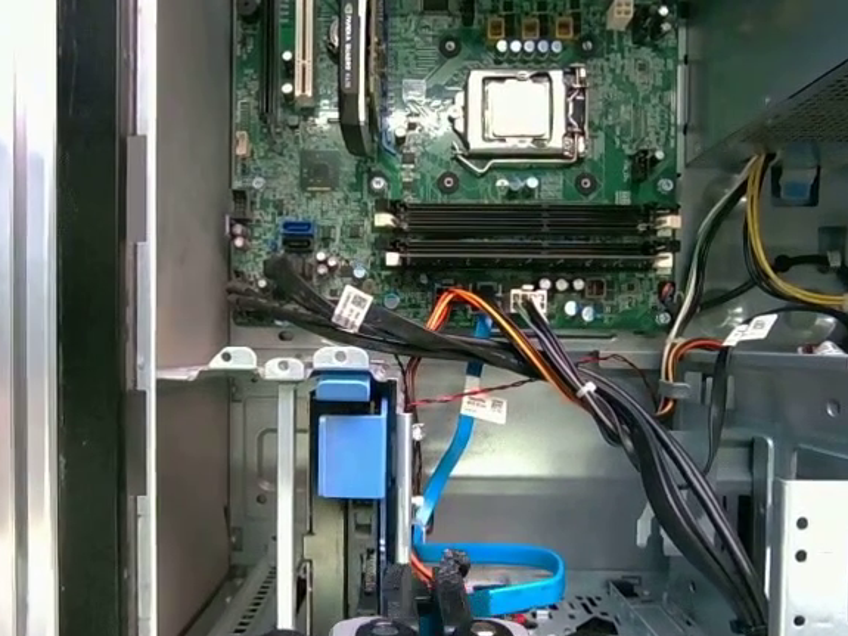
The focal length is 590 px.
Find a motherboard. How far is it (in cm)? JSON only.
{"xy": [428, 146], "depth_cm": 31.9}
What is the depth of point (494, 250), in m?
0.31
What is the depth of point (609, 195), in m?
0.32
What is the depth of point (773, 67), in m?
0.25
